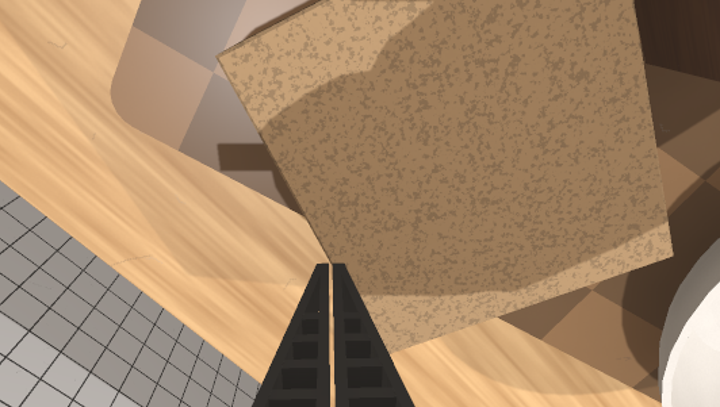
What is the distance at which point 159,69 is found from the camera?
0.142m

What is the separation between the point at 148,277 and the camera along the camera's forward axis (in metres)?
0.174

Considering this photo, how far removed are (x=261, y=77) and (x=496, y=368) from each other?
161 millimetres

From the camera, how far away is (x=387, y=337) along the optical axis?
0.146 m

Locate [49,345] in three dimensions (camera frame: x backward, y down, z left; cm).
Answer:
(-45.6, 14.9, 32.5)

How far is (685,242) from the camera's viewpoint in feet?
0.583

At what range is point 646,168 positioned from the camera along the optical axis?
0.412 ft

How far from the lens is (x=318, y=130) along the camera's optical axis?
11.7 cm

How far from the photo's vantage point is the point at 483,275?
0.451 feet

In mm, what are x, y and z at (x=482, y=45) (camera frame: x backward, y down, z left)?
(-110, -37, -28)

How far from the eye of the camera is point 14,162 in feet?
0.500

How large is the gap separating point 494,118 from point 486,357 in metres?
0.122
